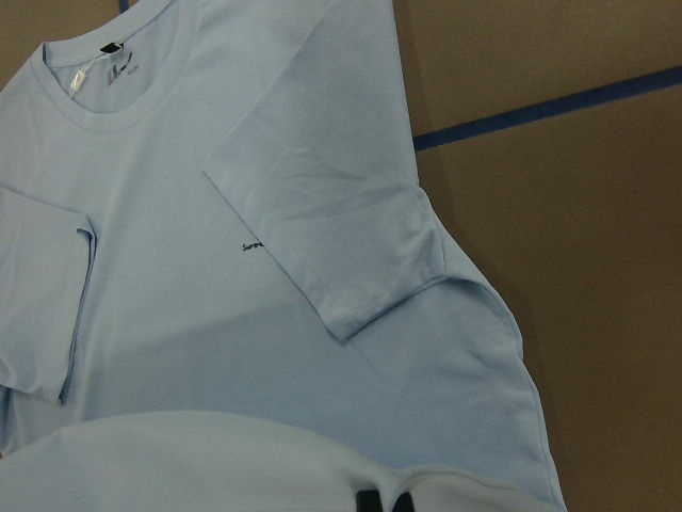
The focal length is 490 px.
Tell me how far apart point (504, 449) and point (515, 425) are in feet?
0.059

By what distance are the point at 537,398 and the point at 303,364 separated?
16.2cm

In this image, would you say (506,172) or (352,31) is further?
(352,31)

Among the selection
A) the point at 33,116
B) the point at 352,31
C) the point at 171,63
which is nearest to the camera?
the point at 352,31

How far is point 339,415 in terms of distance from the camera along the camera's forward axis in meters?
0.355

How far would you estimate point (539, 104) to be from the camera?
304 mm

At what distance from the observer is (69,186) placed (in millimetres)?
448

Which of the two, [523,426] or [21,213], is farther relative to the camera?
[21,213]

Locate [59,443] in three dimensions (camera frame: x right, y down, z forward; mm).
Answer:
(-152, 101, 263)

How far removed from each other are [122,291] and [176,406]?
0.360 ft

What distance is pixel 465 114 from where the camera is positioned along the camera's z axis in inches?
12.62

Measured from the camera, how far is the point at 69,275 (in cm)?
44.9

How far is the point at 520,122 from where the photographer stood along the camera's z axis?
1.012 feet

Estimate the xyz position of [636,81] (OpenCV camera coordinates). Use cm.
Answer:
(17.1, -10.0, 28.5)

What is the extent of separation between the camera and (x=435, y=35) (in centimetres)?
32.7

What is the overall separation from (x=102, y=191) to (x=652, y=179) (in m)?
0.418

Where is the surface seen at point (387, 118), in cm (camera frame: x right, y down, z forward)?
(3.1, -9.3, 33.7)

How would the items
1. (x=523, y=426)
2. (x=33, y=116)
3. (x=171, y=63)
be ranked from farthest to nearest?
(x=33, y=116) > (x=171, y=63) > (x=523, y=426)

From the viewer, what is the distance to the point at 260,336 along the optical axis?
37.8 cm

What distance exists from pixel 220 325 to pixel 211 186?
111mm

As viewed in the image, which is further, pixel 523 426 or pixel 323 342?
pixel 323 342

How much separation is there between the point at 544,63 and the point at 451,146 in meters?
0.073

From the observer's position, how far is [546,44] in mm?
302
